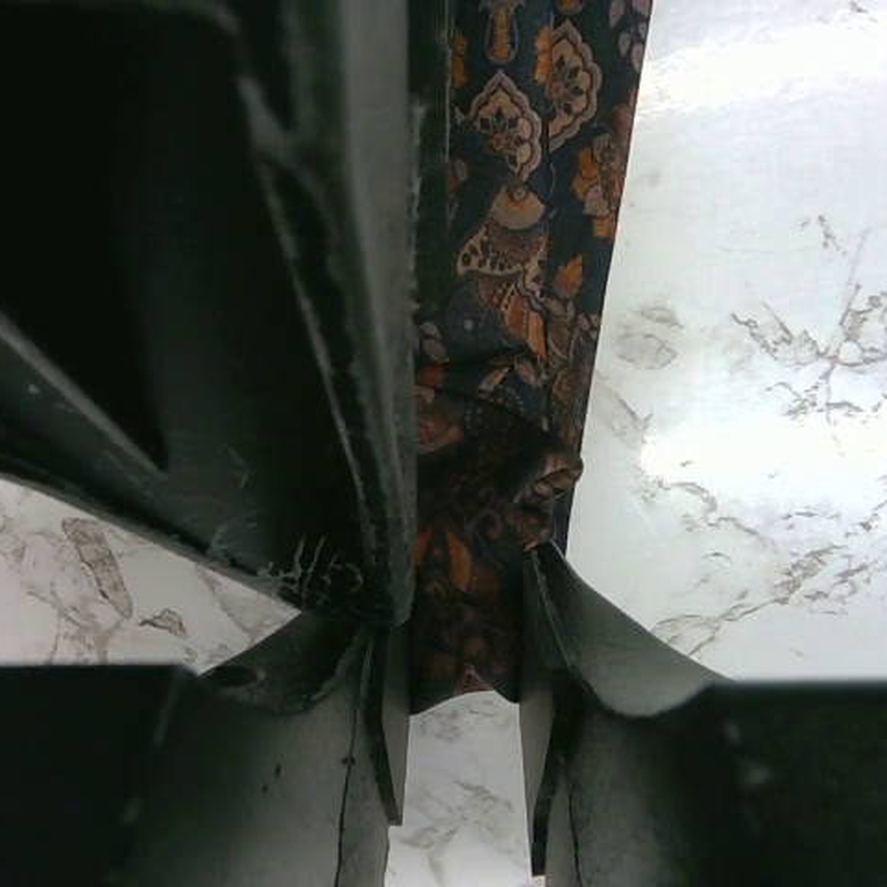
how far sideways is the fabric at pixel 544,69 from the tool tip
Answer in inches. right 0.6 inches
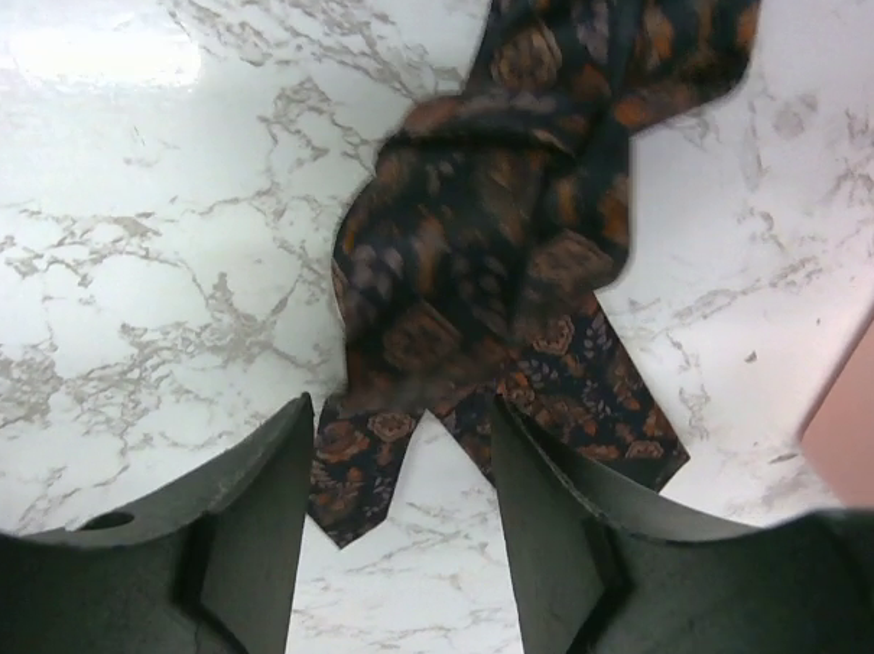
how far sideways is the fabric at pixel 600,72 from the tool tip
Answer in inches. right 1.9 inches
